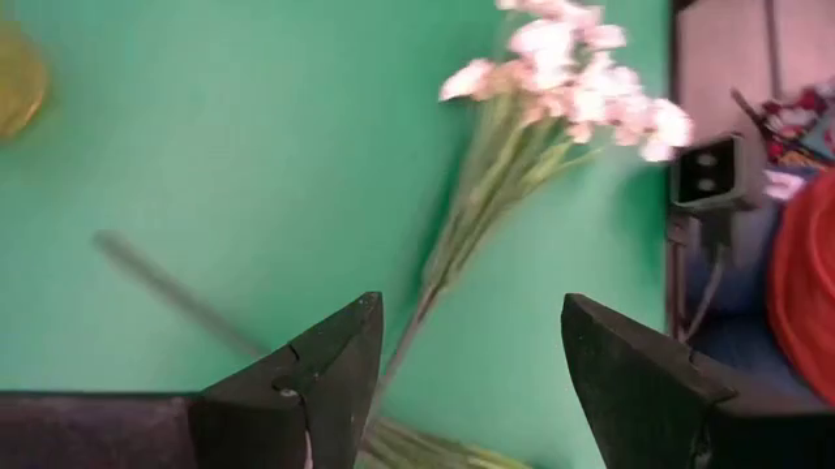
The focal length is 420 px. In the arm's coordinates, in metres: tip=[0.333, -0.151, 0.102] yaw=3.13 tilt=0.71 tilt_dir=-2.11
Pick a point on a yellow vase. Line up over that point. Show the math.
Yellow vase: at (21, 63)
Where the gripper would land: (350, 328)
Offset right in the picture ~ -0.142 m
Offset up in the picture ~ 0.098 m
Picture right, in the arm's axes = (cos(yaw), sin(yaw)) = (cos(3.13), sin(3.13)) = (-1.000, 0.012)
Picture up, in the arm's axes = (-sin(yaw), cos(yaw)) = (-0.012, -1.000)
Move = offset right * picture right + offset up * picture up = -0.142 * (-1.000, 0.012) + 0.098 * (-0.012, -1.000) = (0.141, -0.100) m
Target = tip + move = (0.333, -0.151) + (0.141, -0.100) = (0.474, -0.251) m
Length of the move = sqrt(0.141**2 + (-0.100)**2) = 0.173 m
Lined up before the move (within 0.02 m)? 0.173 >= 0.02, so no
